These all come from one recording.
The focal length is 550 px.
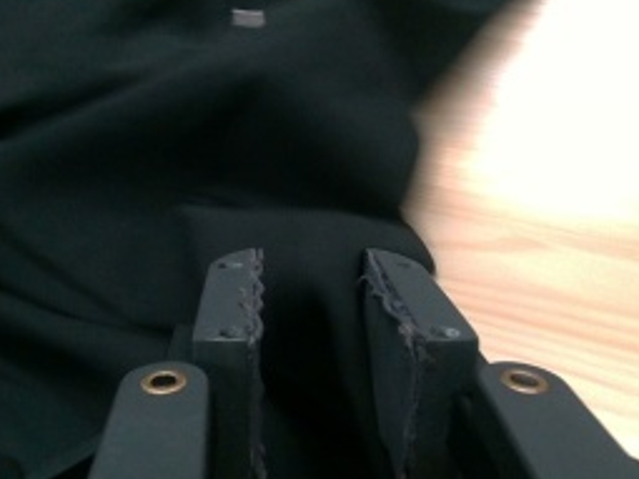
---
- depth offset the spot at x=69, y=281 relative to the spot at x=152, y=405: 10.8 centimetres
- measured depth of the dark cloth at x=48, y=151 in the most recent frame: 18.1 centimetres
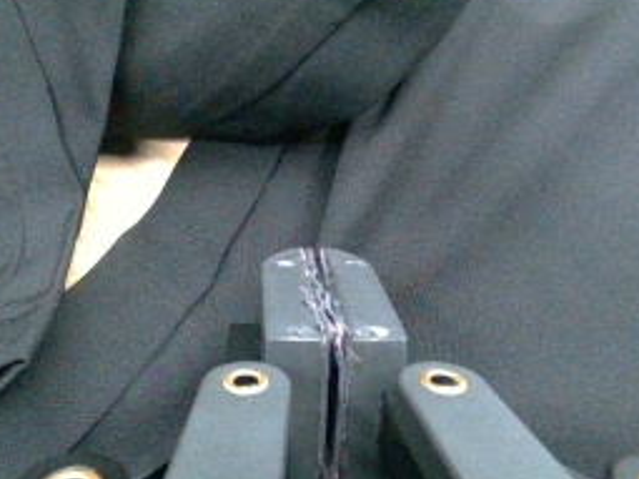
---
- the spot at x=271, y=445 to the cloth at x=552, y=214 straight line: 14.0 centimetres
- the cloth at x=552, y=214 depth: 17.3 centimetres
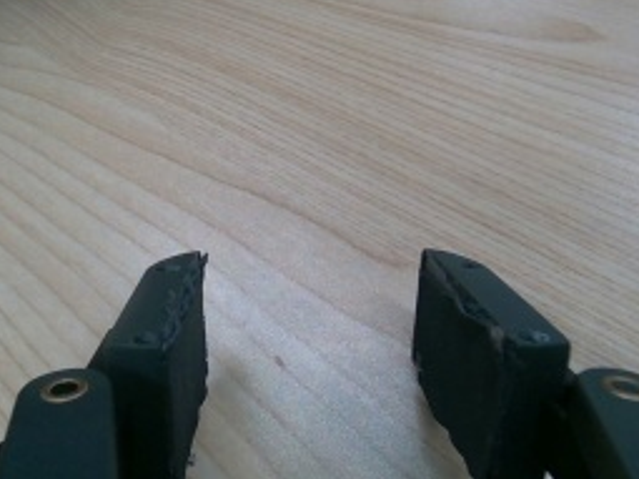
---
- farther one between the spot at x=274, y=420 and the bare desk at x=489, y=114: The bare desk at x=489, y=114
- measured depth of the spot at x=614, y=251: 12.3 centimetres
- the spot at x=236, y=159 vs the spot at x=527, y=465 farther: The spot at x=236, y=159
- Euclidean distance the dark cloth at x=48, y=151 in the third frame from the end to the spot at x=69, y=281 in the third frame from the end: 4.6 centimetres
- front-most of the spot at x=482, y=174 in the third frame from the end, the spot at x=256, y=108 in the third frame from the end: The spot at x=256, y=108 in the third frame from the end
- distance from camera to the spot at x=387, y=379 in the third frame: 11.0 centimetres
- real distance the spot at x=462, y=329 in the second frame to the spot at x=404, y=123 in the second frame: 7.0 centimetres
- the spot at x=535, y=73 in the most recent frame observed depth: 15.7 centimetres
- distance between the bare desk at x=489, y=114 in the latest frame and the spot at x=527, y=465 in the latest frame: 10.1 centimetres
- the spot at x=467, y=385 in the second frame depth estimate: 7.2 centimetres
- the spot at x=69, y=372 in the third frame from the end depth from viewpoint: 16.1 centimetres
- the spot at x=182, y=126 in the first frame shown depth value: 17.7 centimetres
